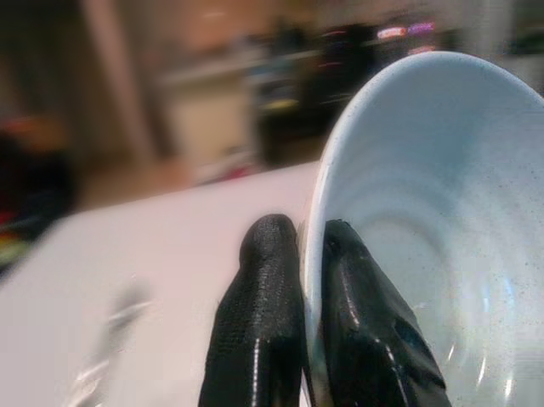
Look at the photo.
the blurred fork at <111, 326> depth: 40.9 centimeters
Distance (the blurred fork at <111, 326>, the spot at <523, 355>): 40.9 centimeters
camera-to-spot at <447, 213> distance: 14.5 centimeters
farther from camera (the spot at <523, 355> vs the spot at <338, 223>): The spot at <523, 355>
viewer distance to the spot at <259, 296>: 6.3 centimeters
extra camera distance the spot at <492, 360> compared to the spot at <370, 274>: 7.0 centimeters
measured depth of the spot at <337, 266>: 6.9 centimeters
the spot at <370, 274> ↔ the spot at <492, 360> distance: 10.9 centimeters
